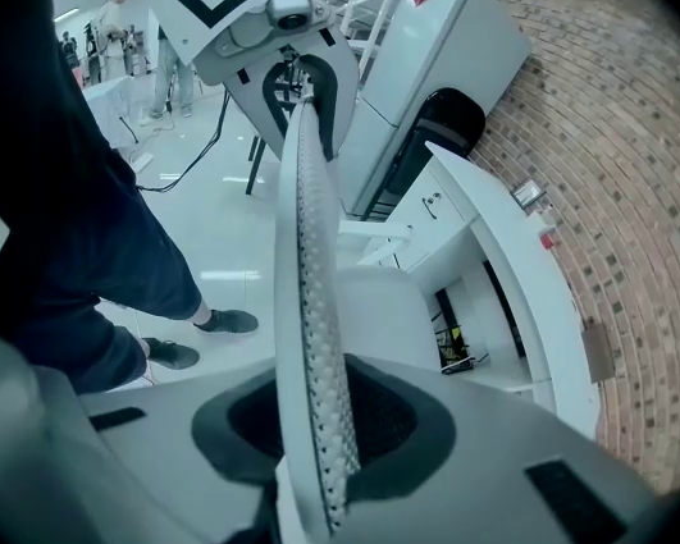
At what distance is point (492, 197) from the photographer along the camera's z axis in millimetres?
588

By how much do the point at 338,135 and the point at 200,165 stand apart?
5.141 feet

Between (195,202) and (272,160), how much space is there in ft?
2.368

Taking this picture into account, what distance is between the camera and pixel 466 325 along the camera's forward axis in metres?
1.015

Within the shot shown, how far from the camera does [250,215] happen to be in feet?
3.460

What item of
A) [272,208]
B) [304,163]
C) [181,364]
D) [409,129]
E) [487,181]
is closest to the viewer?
[304,163]

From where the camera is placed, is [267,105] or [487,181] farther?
[487,181]

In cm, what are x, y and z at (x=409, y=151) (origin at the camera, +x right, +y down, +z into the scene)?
(36.2, -60.9, 86.3)

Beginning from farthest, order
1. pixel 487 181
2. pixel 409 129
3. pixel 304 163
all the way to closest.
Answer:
pixel 409 129 → pixel 487 181 → pixel 304 163

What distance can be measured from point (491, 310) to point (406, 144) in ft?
3.065

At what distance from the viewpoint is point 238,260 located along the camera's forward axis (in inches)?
35.59

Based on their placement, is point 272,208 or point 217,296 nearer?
point 217,296

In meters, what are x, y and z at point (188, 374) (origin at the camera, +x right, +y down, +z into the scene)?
(-0.601, 0.426, 0.602)

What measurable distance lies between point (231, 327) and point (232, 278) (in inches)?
10.08

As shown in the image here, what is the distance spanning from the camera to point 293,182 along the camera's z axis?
104 mm

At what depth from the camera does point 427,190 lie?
28.00 inches

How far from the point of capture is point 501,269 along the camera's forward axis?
464 millimetres

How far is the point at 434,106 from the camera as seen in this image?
2.222 ft

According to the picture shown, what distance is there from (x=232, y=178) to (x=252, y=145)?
32.8 centimetres

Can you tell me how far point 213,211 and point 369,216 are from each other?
0.982 meters

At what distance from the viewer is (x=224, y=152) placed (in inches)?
49.42

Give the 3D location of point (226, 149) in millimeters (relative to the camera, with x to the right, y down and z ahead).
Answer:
(-947, -1034, 1284)

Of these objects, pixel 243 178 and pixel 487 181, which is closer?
pixel 487 181
